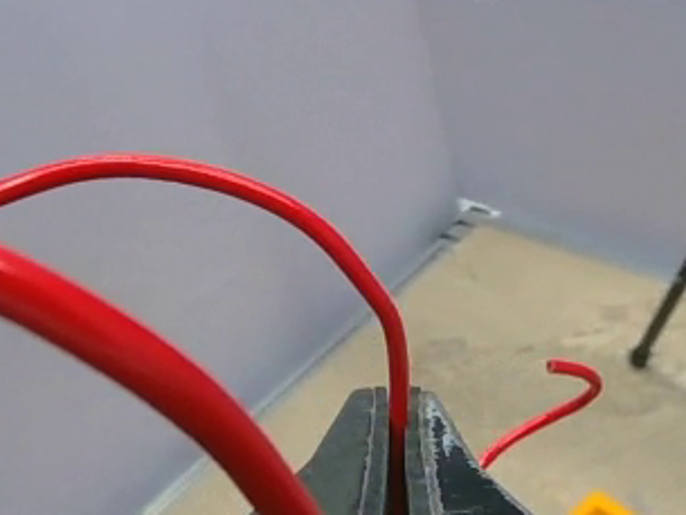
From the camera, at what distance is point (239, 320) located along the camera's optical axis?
908 mm

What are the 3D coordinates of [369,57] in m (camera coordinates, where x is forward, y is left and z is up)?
(0.935, -0.029, 0.208)

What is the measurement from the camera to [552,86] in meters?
0.889

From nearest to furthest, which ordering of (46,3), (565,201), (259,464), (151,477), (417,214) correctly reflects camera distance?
(259,464) → (46,3) → (151,477) → (565,201) → (417,214)

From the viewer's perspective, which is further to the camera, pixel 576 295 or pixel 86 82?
pixel 576 295

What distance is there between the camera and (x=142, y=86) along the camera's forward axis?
76.4cm

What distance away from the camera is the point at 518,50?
89.8 cm

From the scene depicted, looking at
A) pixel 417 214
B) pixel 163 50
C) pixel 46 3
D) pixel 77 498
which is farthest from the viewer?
pixel 417 214

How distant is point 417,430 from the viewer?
0.118m

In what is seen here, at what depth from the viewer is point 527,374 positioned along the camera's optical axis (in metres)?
0.829

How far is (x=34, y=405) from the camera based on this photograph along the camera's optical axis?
30.41 inches

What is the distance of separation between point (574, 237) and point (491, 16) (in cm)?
25.4

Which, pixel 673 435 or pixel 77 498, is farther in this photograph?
pixel 77 498

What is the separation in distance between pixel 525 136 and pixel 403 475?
88.4cm

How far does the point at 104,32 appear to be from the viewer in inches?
28.67

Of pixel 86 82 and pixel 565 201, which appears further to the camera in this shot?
pixel 565 201

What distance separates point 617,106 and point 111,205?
18.81 inches

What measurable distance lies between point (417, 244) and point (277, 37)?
329mm

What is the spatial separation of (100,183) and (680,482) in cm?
53.8

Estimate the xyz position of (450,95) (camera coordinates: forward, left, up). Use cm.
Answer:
(100.6, -12.3, 18.2)

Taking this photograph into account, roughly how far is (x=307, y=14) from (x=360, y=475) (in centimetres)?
80.4

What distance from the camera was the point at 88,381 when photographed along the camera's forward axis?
2.640 feet

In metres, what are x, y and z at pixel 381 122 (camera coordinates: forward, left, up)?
(0.972, -0.043, 0.146)
